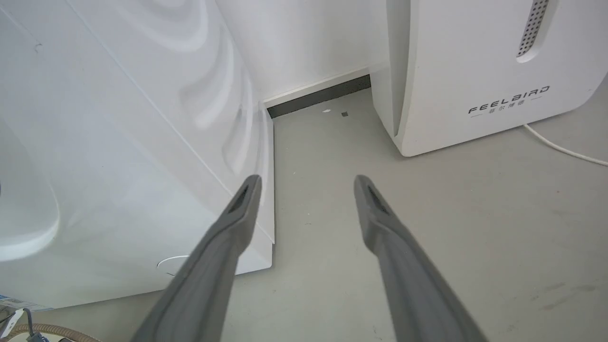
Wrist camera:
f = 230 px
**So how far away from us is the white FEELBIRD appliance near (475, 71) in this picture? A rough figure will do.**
That's 35 cm.

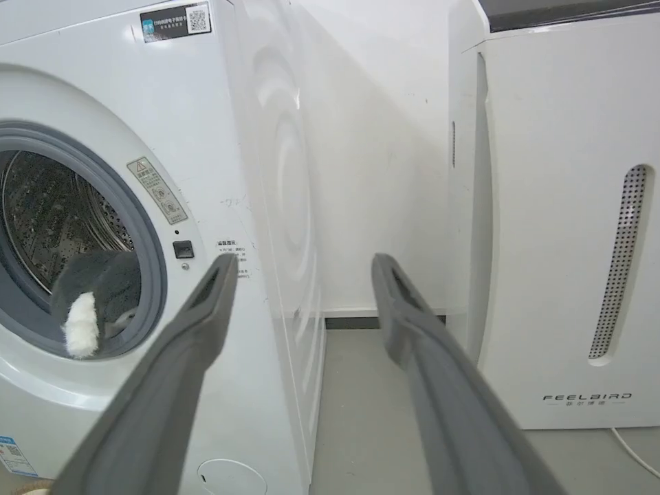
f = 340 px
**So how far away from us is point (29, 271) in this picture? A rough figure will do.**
That's 53 cm.

